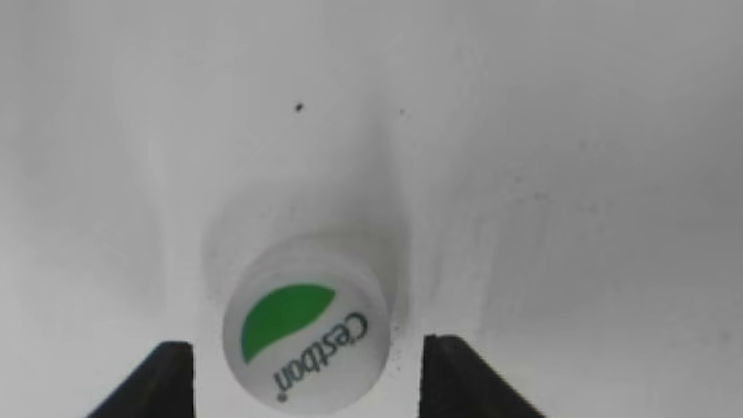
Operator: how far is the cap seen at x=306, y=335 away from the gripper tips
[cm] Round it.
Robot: Around 1 cm, I'd say.
